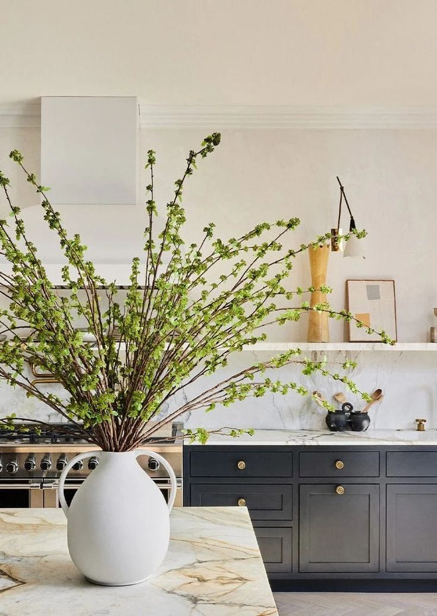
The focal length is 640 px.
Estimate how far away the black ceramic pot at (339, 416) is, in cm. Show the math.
Edges: (342, 404), (342, 431)
Physical size ≈ 17.0 cm
Size in the image = 431 - 404 = 27 px
Depth = focal length * physical size / size in the image = 640 * 17.0 / 27 = 403.0 cm
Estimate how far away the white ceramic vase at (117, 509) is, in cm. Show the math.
Edges: (117, 452), (117, 586)
Physical size ≈ 27.6 cm
Size in the image = 586 - 452 = 134 px
Depth = focal length * physical size / size in the image = 640 * 27.6 / 134 = 131.8 cm
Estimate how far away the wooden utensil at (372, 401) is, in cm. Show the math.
Edges: (382, 390), (362, 411)
Physical size ≈ 18.4 cm
Size in the image = sqrt((382 - 362)^2 + (411 - 390)^2) = 29 px
Depth = focal length * physical size / size in the image = 640 * 18.4 / 29 = 406.1 cm
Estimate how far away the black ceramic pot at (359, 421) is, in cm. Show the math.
Edges: (347, 421), (370, 421)
Physical size ≈ 13.8 cm
Size in the image = 370 - 347 = 23 px
Depth = focal length * physical size / size in the image = 640 * 13.8 / 23 = 384.0 cm
